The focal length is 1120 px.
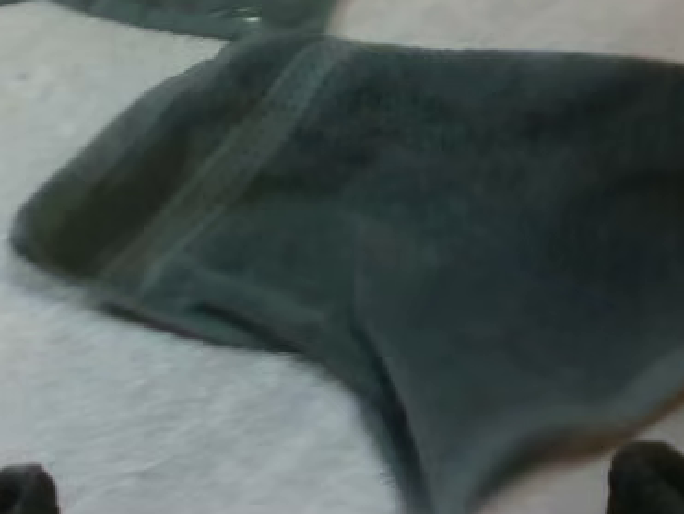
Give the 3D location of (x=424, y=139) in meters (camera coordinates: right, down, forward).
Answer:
(0.038, -0.055, 0.524)

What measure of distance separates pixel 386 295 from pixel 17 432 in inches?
6.58

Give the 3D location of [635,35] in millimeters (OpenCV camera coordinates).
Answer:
(163, -123, 638)

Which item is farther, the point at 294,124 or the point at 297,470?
the point at 294,124

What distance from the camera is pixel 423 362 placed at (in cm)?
47.5

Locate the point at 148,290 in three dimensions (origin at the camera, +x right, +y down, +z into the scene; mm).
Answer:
(-87, 15, 501)

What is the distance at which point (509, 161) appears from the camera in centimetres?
51.3

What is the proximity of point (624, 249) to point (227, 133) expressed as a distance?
0.19 m

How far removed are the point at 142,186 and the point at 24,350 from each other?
0.09 meters

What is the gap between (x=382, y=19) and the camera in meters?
0.65

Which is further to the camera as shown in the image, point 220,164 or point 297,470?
point 220,164

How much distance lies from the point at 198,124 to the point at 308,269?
9.0 cm

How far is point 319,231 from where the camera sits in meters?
0.52

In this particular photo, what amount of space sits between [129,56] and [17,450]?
0.841 feet

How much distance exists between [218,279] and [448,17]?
9.38 inches

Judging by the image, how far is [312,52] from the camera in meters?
0.54

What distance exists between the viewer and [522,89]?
1.674 feet

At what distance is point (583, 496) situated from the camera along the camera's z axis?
17.56 inches

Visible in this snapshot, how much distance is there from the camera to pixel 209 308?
1.631 feet

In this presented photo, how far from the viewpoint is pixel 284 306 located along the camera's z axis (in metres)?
0.49
